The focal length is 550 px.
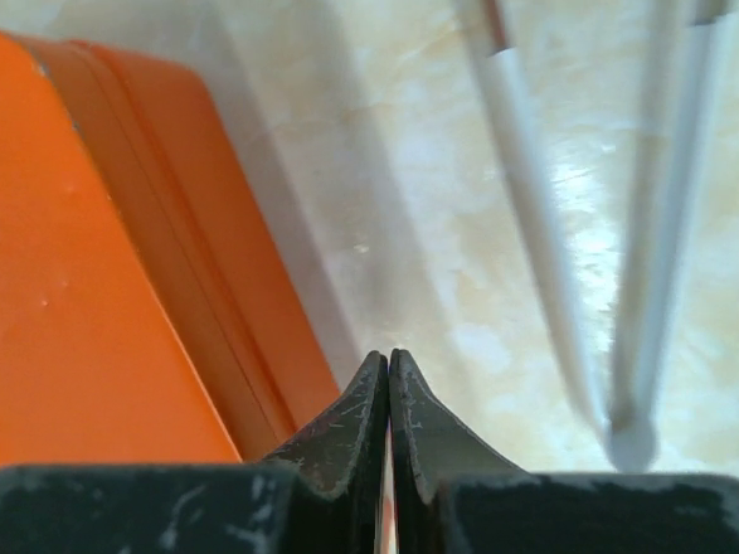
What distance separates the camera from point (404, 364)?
0.13 meters

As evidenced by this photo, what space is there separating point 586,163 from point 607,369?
3.01 inches

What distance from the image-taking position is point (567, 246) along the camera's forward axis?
186 millimetres

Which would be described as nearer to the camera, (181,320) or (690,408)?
(181,320)

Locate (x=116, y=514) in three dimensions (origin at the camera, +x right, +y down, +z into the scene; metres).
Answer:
(-0.015, 0.014, 0.033)

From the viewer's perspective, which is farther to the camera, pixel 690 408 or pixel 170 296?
pixel 690 408

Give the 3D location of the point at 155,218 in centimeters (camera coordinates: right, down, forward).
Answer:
(-4.9, -1.4, 13.0)

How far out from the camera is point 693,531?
0.03 m

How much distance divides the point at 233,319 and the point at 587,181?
123mm

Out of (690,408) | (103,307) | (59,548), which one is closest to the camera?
(59,548)

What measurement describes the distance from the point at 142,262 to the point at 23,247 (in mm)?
27

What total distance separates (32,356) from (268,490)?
0.12 m

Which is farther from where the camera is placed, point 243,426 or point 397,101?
point 397,101

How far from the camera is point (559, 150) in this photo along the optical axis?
7.03 inches

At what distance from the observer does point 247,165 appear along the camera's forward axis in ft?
0.63

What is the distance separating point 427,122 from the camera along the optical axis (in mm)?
182

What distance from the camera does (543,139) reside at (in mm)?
178

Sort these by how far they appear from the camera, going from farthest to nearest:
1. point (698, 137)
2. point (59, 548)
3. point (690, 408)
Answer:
point (690, 408), point (698, 137), point (59, 548)

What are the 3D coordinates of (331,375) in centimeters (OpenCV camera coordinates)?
(-1.4, 3.8, 20.9)

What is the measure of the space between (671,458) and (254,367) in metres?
0.16

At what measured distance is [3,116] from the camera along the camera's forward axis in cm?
11.4

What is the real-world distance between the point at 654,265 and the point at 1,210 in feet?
0.62

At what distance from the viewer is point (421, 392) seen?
0.11 meters
